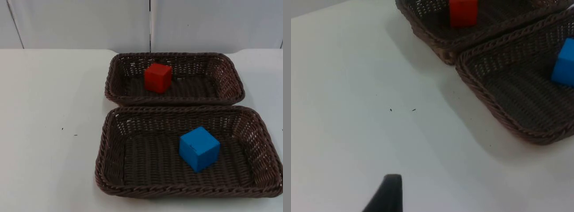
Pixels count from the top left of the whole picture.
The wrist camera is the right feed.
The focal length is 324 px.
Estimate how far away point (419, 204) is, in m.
0.41
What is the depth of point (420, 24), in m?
0.54
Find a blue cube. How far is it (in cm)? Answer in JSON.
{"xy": [567, 63], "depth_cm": 48.0}
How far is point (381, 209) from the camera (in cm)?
9.2
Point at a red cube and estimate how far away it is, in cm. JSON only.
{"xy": [461, 7], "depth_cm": 58.1}
